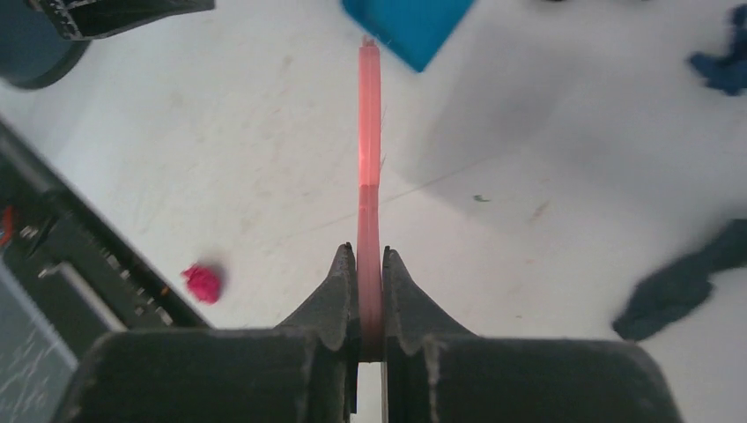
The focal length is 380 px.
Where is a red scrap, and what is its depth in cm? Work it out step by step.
Pixel: (203, 282)
Opposite edges: (189, 268), (218, 299)
Size in the image = sqrt((218 - 189)^2 + (299 - 268)^2) = 42 px
Physical size ≈ 4.2 cm
Depth = focal length * physical size / size in the image = 380 * 4.2 / 42 = 38.0 cm
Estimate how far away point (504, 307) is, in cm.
30.1
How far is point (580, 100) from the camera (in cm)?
29.7
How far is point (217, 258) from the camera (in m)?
0.390
